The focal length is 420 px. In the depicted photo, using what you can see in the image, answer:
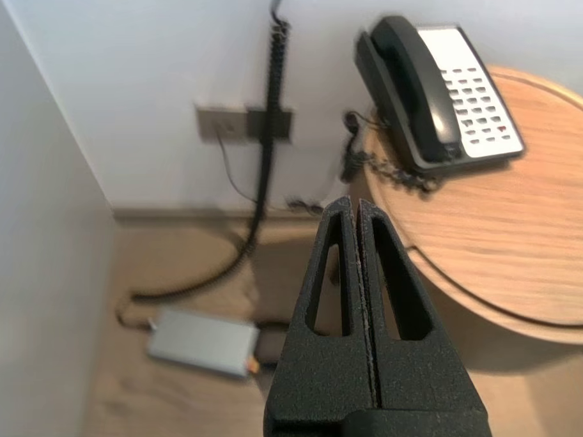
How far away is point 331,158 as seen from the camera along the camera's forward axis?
0.85 metres

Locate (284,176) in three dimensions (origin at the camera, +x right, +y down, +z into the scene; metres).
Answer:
(-0.013, -0.091, 0.890)

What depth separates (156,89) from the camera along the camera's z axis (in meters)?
0.68

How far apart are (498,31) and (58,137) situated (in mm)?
709

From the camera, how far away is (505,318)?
0.37 m

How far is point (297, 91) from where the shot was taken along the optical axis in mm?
689

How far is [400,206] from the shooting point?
43.6 cm

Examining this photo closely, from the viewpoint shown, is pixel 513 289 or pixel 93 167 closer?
pixel 513 289

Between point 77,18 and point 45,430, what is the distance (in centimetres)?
60.3

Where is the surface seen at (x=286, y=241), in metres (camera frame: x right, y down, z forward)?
(-0.009, 0.055, 1.018)

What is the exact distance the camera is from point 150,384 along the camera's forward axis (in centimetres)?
82.7

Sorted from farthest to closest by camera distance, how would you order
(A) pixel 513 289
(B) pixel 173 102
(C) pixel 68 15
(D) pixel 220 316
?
(D) pixel 220 316 → (B) pixel 173 102 → (C) pixel 68 15 → (A) pixel 513 289

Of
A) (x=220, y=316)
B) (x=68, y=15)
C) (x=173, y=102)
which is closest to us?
(x=68, y=15)

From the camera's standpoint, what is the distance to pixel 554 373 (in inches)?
35.05

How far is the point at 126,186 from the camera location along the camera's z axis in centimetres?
89.4

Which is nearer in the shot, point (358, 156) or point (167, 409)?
point (358, 156)

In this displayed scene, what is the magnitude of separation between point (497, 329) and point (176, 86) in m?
0.57

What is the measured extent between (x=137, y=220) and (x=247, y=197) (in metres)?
0.27

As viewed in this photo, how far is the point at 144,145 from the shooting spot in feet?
2.59

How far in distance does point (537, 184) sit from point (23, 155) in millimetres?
673

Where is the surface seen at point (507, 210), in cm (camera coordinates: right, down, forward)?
(24.3, -0.9, 44.6)

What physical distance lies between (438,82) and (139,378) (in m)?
0.76
